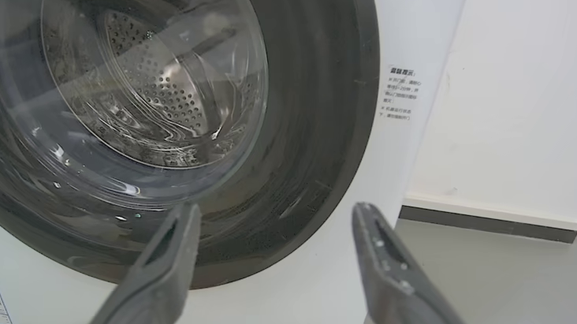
| depth reading for the spot at (568, 293) | 88.4cm |
| farthest of the spot at (563, 262) and the spot at (98, 57) | the spot at (563, 262) |
| the white wall located at (539, 54) distance from the spot at (563, 262) | 52.6cm |
| distance between the spot at (568, 293) and the spot at (350, 49) | 90.3cm |
